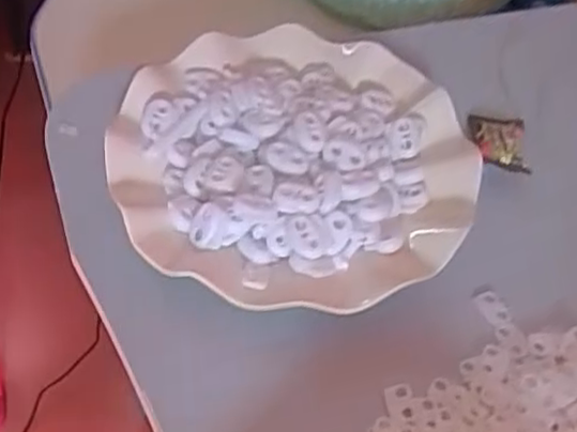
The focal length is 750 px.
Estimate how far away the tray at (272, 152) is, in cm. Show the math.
Opposite edges: (105, 170), (482, 170)
True span: about 18.6 cm
Apparent span = 482 - 105 = 377 px
Depth = focal length * true span / apparent span = 750 * 18.6 / 377 = 37.0 cm
